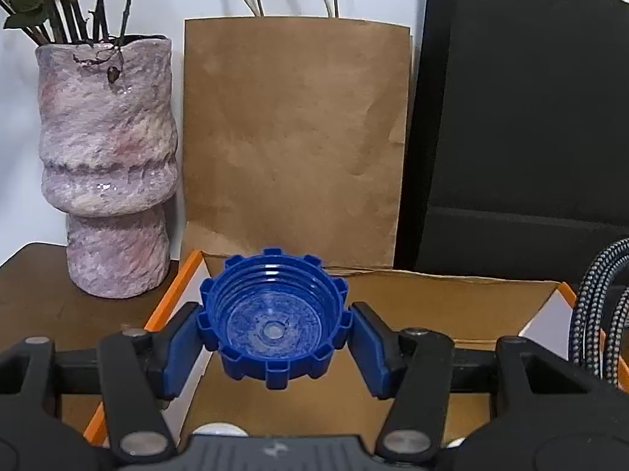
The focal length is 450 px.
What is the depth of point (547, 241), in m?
0.342
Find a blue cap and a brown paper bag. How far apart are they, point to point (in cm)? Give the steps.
Blue cap: at (274, 315), depth ≈ 15.3 cm
Brown paper bag: at (294, 109), depth ≈ 37.9 cm
Offset in the image plane ≈ 12.1 cm
Depth offset = 37.9 − 15.3 = 22.6 cm
Distance = √(offset in the image plane² + depth offset²) = √(12.1² + 22.6²) = 25.6 cm
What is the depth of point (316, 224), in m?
0.398
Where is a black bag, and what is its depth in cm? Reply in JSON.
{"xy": [545, 125], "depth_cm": 31.2}
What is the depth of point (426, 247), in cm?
35.5
